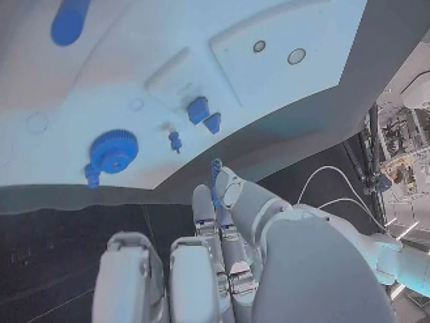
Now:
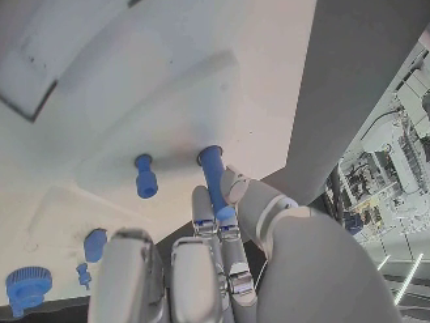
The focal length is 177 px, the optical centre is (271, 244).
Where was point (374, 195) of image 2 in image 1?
[410, 154]
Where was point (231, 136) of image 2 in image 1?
[314, 44]
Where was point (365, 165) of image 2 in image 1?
[403, 121]
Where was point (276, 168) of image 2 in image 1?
[331, 84]
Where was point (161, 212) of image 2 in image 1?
[246, 97]
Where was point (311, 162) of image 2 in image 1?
[358, 89]
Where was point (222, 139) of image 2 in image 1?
[306, 46]
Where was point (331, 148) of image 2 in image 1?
[375, 80]
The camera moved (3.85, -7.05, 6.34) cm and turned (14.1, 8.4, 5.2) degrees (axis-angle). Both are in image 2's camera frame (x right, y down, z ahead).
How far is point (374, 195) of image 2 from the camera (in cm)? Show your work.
Match in image 1: (410, 154)
Lens distortion: too large to triangulate
Depth ≈ 294.3 cm
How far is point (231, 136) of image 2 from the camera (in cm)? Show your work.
Match in image 1: (314, 44)
Lens distortion: too large to triangulate
Depth ≈ 13.0 cm
